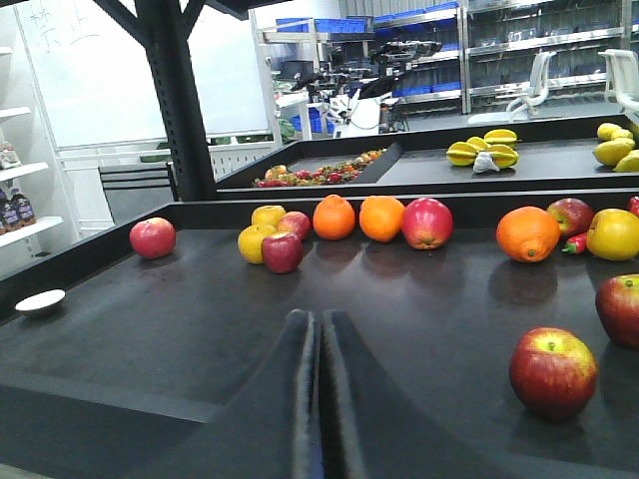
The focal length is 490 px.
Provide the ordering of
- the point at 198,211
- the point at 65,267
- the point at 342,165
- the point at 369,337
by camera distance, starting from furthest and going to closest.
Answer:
1. the point at 342,165
2. the point at 198,211
3. the point at 65,267
4. the point at 369,337

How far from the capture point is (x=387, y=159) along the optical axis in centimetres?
164.7

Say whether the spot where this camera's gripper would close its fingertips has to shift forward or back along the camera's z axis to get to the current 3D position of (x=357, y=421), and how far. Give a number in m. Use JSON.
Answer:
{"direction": "back", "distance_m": 0.049}

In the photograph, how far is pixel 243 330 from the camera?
735 millimetres

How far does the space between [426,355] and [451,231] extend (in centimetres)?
36.8

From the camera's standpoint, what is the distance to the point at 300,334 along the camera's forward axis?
0.333 ft

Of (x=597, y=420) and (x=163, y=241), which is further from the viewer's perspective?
(x=163, y=241)

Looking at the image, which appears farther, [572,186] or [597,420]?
[572,186]

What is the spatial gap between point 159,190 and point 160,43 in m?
1.104

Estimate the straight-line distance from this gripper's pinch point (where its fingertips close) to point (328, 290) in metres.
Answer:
0.710

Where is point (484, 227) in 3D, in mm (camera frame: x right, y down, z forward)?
(339, 2, 1005)

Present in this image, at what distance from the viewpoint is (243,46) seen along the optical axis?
1.813 metres

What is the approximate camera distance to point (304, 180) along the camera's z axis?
5.033ft

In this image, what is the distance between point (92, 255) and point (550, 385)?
927mm

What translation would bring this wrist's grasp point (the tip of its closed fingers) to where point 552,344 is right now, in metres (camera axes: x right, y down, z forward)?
(0.221, 0.082, 0.347)

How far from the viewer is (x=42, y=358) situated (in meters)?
0.732

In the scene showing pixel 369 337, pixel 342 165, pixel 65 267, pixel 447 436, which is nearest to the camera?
pixel 447 436

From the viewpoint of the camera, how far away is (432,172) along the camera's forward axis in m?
1.491

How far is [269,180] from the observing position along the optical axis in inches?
61.94

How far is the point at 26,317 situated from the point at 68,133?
171.3 cm

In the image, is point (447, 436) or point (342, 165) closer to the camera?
point (447, 436)

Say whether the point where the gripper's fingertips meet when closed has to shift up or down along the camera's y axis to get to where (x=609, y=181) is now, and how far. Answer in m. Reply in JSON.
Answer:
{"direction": "up", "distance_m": 0.120}

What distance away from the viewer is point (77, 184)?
2572mm

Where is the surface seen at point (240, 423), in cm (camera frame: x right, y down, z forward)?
(-1.1, 2.8, 7.1)

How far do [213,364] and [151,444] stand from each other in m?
0.167

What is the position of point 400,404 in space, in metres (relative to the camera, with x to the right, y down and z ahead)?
(0.013, 0.028, 0.078)

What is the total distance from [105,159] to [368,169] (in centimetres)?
158.3
